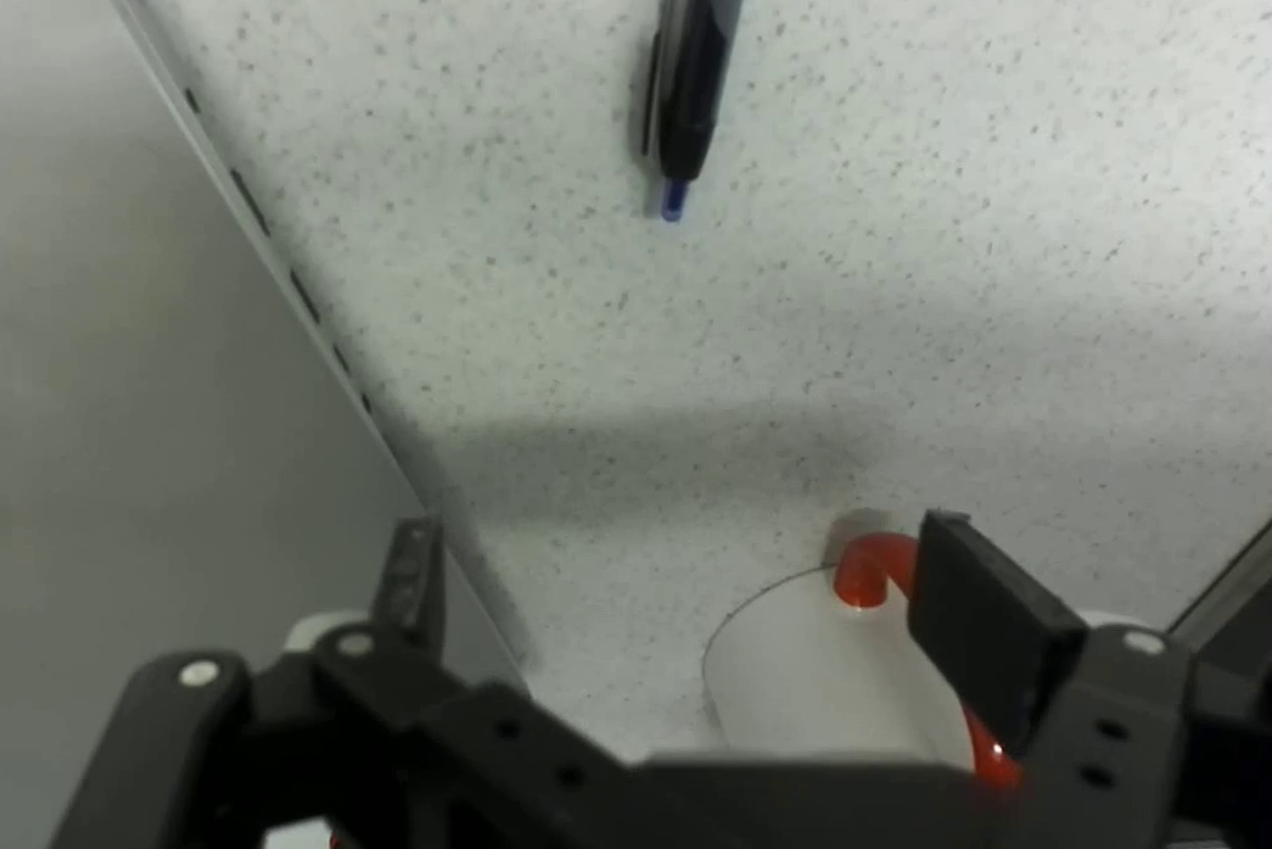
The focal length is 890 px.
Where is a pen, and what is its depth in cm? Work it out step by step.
Position in the image: (694, 96)
Edges: (645, 101), (718, 112)
Span in pixels = sqrt((718 - 645)^2 + (112 - 101)^2) = 74 px
True span ≈ 1.5 cm
Depth = focal length * true span / span in pixels = 890 * 1.5 / 74 = 18.0 cm
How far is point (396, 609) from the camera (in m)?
0.127
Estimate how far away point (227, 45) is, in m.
0.164
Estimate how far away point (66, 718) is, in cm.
25.1
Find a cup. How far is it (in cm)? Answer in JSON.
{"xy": [827, 671], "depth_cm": 25.7}
